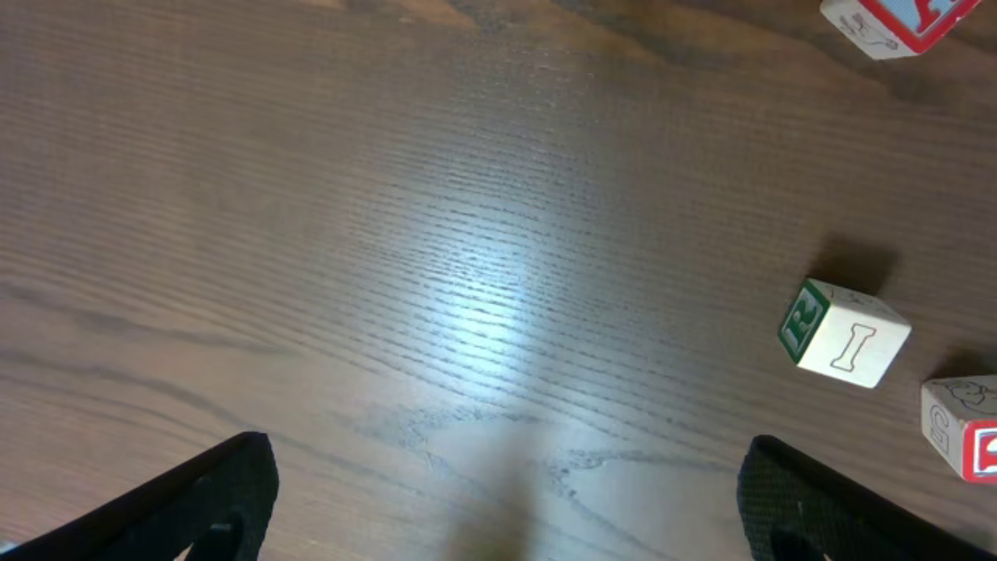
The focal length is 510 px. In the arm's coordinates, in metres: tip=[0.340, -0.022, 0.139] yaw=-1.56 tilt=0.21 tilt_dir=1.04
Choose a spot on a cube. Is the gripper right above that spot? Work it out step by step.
Cube: pixel (957, 398)
Where the gripper would land: (559, 245)
Error right in the picture ≈ 0.169 m
Error up in the picture ≈ -0.050 m
Picture right, in the arm's axes = (cos(yaw), sin(yaw)) = (cos(-1.56), sin(-1.56)) = (0.011, -1.000)
Picture up, in the arm's axes = (-sin(yaw), cos(yaw)) = (1.000, 0.011)
Move = error right · picture right + error up · picture up = 0.169 · (0.011, -1.000) + (-0.050) · (1.000, 0.011) = (-0.048, -0.170) m
Goal = tip + move = (0.340, -0.022) + (-0.048, -0.170) = (0.292, -0.192) m
Length of the move = √((-0.048)² + (-0.170)²) = 0.177 m
Lined up (within 0.02 m)? 0.177 ≥ 0.02, so no
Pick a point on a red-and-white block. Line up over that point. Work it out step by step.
Red-and-white block: pixel (894, 28)
Where the gripper would land: (559, 245)
Error right in the picture ≈ 0.103 m
Error up in the picture ≈ 0.087 m
Picture right, in the arm's axes = (cos(yaw), sin(yaw)) = (cos(-1.56), sin(-1.56)) = (0.011, -1.000)
Picture up, in the arm's axes = (-sin(yaw), cos(yaw)) = (1.000, 0.011)
Move = error right · picture right + error up · picture up = 0.103 · (0.011, -1.000) + 0.087 · (1.000, 0.011) = (0.088, -0.102) m
Goal = tip + move = (0.340, -0.022) + (0.088, -0.102) = (0.428, -0.124) m
Length of the move = √(0.088² + (-0.102)²) = 0.135 m
Already lined up (within 0.02 m)? 0.135 ≥ 0.02, so no
